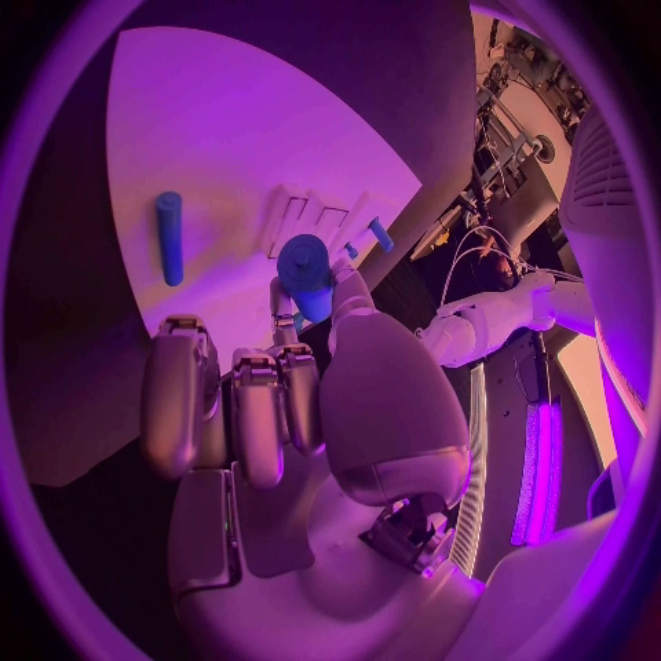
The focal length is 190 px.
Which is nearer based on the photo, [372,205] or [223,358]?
[372,205]

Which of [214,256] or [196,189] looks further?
[214,256]

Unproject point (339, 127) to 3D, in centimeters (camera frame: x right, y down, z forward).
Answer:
(1.0, -12.0, 10.6)

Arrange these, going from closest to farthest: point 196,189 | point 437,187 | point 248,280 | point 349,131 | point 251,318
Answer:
1. point 196,189
2. point 349,131
3. point 248,280
4. point 251,318
5. point 437,187

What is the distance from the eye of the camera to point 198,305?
0.500 feet

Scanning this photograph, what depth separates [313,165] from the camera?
0.123 meters

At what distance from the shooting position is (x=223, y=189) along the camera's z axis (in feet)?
0.303

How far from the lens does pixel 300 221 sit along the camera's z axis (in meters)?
0.146

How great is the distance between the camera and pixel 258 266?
177 mm

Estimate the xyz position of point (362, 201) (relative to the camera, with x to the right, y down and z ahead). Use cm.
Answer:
(4.5, -12.4, 20.2)

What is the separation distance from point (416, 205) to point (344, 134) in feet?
0.997

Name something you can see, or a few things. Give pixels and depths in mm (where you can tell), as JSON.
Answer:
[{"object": "blue cylinder", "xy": [168, 236], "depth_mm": 73}, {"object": "board", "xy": [248, 126]}]

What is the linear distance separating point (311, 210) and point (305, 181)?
2.0 cm

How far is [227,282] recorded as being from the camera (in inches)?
6.38

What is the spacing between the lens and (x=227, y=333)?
236 mm

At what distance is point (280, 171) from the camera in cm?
11.0

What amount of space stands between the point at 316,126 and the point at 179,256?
111mm

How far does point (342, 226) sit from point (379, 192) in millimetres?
63
